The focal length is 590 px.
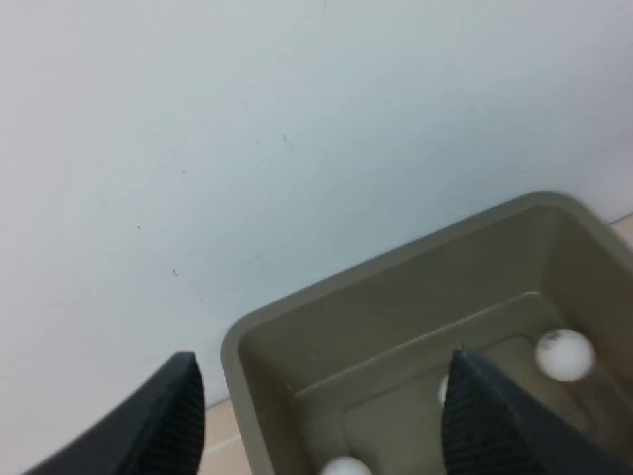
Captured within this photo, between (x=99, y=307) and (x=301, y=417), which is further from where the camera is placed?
(x=301, y=417)

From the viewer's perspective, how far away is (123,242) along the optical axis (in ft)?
1.211

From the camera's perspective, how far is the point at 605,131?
0.483m

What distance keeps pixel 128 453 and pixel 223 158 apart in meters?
0.287

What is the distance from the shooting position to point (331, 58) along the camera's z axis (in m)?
0.331

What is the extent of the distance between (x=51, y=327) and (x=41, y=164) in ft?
0.442

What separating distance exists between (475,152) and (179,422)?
1.253 ft

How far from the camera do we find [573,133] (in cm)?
46.9

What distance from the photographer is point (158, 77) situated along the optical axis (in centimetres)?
30.0

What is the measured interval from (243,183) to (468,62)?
0.159 m

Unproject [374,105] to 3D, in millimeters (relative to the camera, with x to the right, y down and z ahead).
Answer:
(36, -81, 368)

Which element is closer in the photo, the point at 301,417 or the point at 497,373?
the point at 497,373

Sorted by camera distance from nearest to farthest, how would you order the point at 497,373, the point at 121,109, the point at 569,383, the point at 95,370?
1. the point at 497,373
2. the point at 121,109
3. the point at 95,370
4. the point at 569,383

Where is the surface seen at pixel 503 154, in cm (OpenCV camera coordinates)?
(14.2, -6.3, 45.4)

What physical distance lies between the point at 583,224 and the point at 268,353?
10.44 inches

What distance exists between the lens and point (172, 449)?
3.63 inches

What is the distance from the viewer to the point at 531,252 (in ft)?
1.688

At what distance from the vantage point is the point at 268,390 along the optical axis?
475 mm

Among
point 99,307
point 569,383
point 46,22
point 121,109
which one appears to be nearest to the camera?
point 46,22

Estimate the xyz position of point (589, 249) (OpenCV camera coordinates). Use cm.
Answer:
(20.9, 0.9, 45.9)

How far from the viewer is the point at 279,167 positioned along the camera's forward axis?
37.5 cm

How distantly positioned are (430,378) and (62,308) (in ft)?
0.966

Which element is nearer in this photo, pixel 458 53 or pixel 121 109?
pixel 121 109
